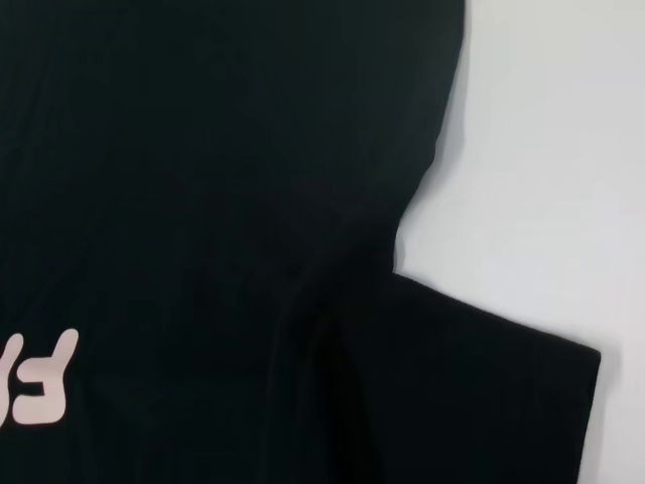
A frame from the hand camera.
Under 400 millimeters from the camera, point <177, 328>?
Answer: yes
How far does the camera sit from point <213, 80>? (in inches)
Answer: Around 13 inches.
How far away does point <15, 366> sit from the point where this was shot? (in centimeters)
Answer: Looks like 31 centimeters.
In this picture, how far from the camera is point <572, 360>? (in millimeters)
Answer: It's 210 millimeters away.
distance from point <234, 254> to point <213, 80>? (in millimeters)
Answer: roughly 109 millimeters
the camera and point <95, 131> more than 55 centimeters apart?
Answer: no
